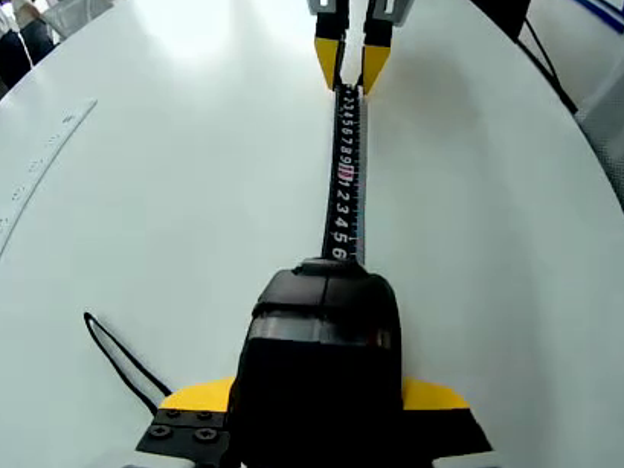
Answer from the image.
From the viewpoint of this photo, the spot at pixel (x=197, y=415) is 8 centimeters away.
The image puts the spot at pixel (x=153, y=381) at a depth of 14 centimeters.
The distance between the camera and the spot at pixel (x=450, y=189) comes out to 20 centimeters.
From the camera's viewpoint, the closer of the spot at pixel (x=540, y=93) and the spot at pixel (x=112, y=348) is the spot at pixel (x=112, y=348).
